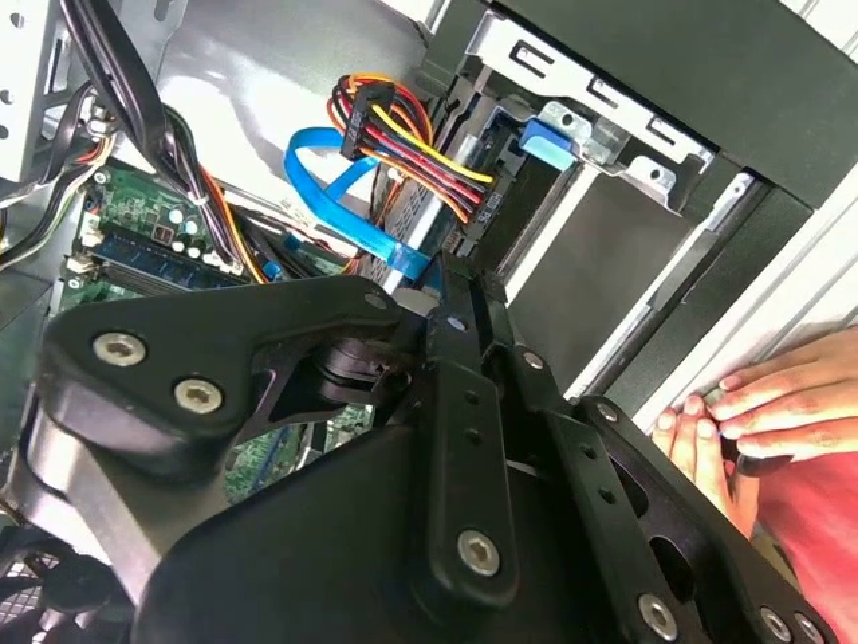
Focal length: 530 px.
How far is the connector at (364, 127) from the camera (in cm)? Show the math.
Physical span ≈ 2.5 cm
Edge pixels: (354, 160), (379, 83)
Span in pixels = √((379 − 354)² + (160 − 83)²) = 81 px
Distance = focal length × physical span / span in pixels = 530 × 2.5 / 81 = 16.4 cm
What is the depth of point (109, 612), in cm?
32.5
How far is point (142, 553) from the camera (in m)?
0.06
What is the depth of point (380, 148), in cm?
17.0
